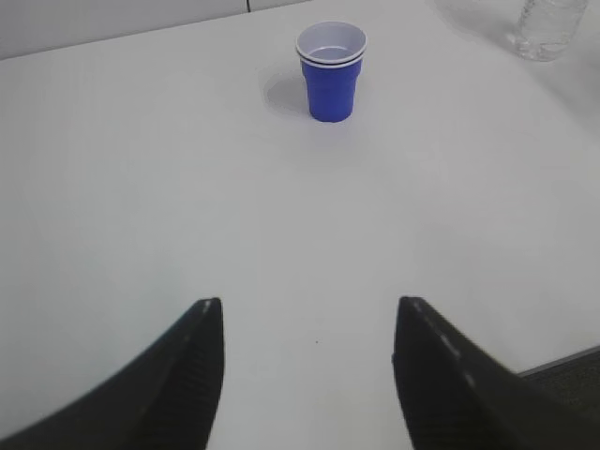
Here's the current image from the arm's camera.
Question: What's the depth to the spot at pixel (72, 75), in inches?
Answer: 23.4 inches.

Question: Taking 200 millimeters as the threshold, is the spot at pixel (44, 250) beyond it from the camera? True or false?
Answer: True.

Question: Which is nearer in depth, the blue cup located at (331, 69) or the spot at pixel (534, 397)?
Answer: The spot at pixel (534, 397).

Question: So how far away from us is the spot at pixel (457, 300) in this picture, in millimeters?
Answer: 375 millimeters.

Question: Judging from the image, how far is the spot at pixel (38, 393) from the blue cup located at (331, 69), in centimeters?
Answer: 37.1 centimeters.

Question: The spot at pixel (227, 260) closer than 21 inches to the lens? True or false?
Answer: True.

